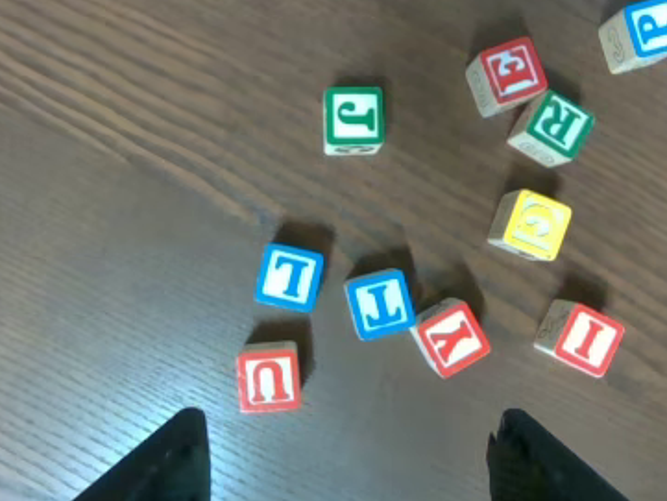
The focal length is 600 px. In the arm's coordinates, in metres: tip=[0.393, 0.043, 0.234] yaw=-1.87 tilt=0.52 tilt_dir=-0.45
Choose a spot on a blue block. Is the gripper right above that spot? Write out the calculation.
Blue block: at (294, 267)
Going straight down, the gripper lands at: (306, 316)
Error right in the image: about -0.008 m
Error up in the image: about 0.028 m
Image right, in the arm's axes = (cos(yaw), sin(yaw)) = (cos(-1.87), sin(-1.87)) = (-0.295, -0.956)
Image up, in the arm's axes = (-sin(yaw), cos(yaw)) = (0.956, -0.295)
Move = error right * image right + error up * image up = -0.008 * (-0.295, -0.956) + 0.028 * (0.956, -0.295) = (0.029, -0.001) m
New position = tip + move = (0.393, 0.043) + (0.029, -0.001) = (0.422, 0.042) m
Distance to move = sqrt(0.029^2 + (-0.001)^2) = 0.029 m
Lined up (within 0.02 m)? 0.029 >= 0.02, so no
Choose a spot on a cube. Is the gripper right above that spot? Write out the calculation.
Cube: at (549, 135)
Going straight down, the gripper lands at: (306, 316)
Error right in the image: about 0.127 m
Error up in the image: about 0.099 m
Image right, in the arm's axes = (cos(yaw), sin(yaw)) = (cos(-1.87), sin(-1.87)) = (-0.295, -0.956)
Image up, in the arm's axes = (-sin(yaw), cos(yaw)) = (0.956, -0.295)
Move = error right * image right + error up * image up = 0.127 * (-0.295, -0.956) + 0.099 * (0.956, -0.295) = (0.057, -0.151) m
New position = tip + move = (0.393, 0.043) + (0.057, -0.151) = (0.450, -0.108) m
Distance to move = sqrt(0.057^2 + (-0.151)^2) = 0.161 m
Lined up (within 0.02 m)? 0.161 >= 0.02, so no
